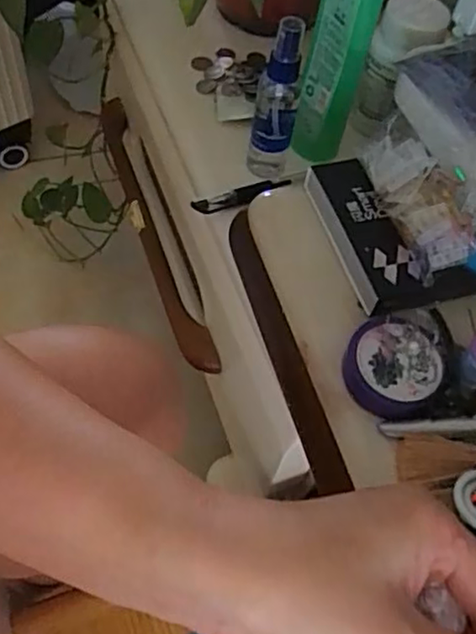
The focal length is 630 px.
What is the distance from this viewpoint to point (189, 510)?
22.7 centimetres

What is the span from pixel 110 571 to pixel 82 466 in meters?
0.038

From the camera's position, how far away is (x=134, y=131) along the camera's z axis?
2.349 ft

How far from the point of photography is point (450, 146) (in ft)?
1.208

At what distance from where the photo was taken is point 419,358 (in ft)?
1.094

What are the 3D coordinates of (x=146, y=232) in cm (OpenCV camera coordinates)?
(-9.3, -8.7, 63.2)

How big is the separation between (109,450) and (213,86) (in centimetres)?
40.7

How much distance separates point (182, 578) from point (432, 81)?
0.323 meters

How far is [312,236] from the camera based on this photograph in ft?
1.257

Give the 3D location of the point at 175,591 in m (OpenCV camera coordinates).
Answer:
(-0.021, 0.092, 0.223)

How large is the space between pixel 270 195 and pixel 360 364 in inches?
5.69

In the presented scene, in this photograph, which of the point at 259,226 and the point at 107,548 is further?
the point at 259,226

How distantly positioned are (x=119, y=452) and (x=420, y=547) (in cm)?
11.4

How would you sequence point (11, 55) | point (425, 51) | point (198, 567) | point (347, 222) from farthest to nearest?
point (11, 55)
point (425, 51)
point (347, 222)
point (198, 567)

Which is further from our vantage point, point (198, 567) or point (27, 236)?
point (27, 236)

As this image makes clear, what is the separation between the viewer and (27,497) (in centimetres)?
23.8

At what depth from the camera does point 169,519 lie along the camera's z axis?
0.224 m

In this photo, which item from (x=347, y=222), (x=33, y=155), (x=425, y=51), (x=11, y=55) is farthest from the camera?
(x=33, y=155)

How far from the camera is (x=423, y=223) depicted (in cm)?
34.6

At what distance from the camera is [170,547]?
218 mm

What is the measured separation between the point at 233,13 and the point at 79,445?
47.4 centimetres

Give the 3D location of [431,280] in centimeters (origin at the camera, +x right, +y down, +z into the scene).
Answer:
(10.8, -2.1, 35.2)

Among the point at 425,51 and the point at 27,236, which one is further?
the point at 27,236
